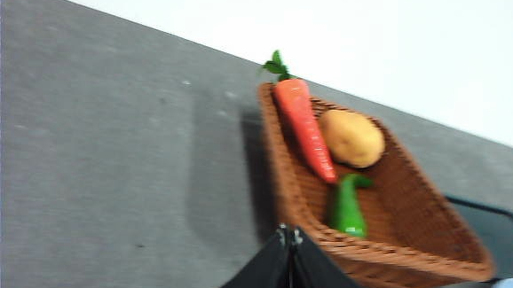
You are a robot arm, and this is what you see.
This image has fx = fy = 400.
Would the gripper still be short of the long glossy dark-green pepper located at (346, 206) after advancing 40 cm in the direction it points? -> no
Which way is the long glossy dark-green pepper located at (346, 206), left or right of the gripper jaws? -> Right!
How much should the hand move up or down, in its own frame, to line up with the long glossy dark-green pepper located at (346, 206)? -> Down by 9.9 cm
